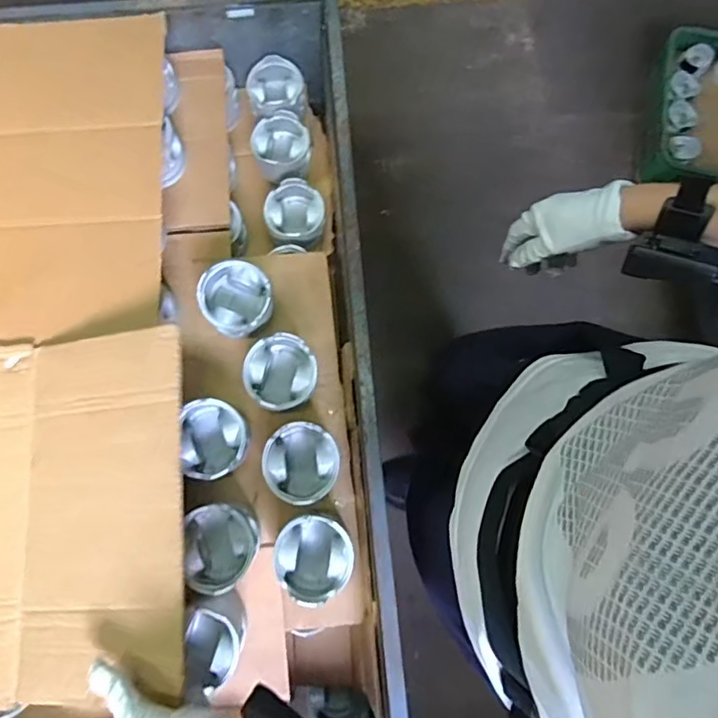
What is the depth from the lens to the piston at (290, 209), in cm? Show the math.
Edges: (300, 178), (300, 247)
Actual size across the view: about 11.1 cm
Size in the image = 247 - 178 = 69 px
Focal length: about 530 px
Depth = focal length * actual size / size in the image = 530 * 11.1 / 69 = 85.3 cm
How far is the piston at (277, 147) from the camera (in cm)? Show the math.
Edges: (279, 112), (279, 182)
Actual size across the view: about 11.5 cm
Size in the image = 182 - 112 = 70 px
Depth = focal length * actual size / size in the image = 530 * 11.5 / 70 = 87.1 cm
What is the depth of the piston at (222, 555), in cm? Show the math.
Edges: (219, 503), (219, 595)
Actual size across the view: about 11.2 cm
Size in the image = 595 - 503 = 92 px
Depth = focal length * actual size / size in the image = 530 * 11.2 / 92 = 64.5 cm
